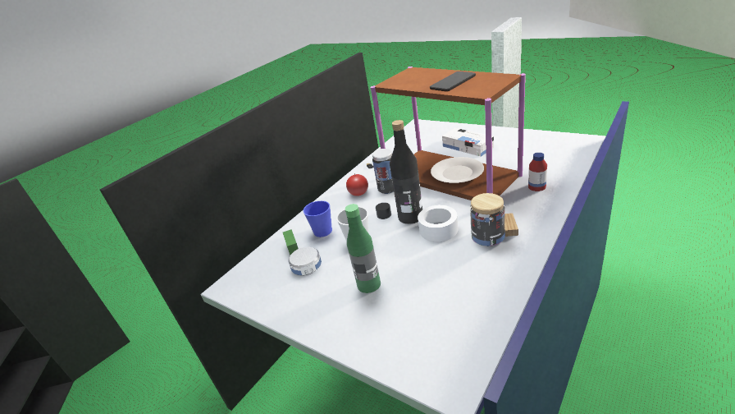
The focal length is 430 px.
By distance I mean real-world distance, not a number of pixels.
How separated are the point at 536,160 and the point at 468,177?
0.21 m

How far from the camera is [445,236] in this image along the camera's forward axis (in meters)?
1.16

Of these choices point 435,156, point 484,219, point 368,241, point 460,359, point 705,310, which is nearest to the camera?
point 460,359

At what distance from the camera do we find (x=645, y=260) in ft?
6.32

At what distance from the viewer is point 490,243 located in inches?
43.61

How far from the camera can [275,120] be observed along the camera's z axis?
1.55m

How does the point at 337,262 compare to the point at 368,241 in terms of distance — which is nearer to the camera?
the point at 368,241

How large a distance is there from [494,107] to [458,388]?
1971mm

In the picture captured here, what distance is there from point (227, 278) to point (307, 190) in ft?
2.11

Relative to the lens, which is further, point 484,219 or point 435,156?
point 435,156

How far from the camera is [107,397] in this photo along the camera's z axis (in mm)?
1799

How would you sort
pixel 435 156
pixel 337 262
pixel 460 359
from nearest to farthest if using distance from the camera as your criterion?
pixel 460 359, pixel 337 262, pixel 435 156

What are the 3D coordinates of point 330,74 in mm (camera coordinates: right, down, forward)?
(-151, -535, 1747)

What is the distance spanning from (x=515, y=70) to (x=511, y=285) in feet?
6.06

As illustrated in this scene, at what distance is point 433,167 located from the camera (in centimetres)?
145.0

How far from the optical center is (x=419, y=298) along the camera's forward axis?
100.8 cm

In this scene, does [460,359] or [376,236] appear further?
[376,236]

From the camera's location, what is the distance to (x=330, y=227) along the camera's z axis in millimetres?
1285

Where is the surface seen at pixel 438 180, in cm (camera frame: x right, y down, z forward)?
(23.1, -8.7, 140.6)

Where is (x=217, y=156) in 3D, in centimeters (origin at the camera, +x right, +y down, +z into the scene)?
(-48.0, -16.2, 138.5)

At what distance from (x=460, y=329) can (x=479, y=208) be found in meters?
0.31

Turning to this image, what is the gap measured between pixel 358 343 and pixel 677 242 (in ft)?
5.89

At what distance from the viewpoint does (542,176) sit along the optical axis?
126.1cm
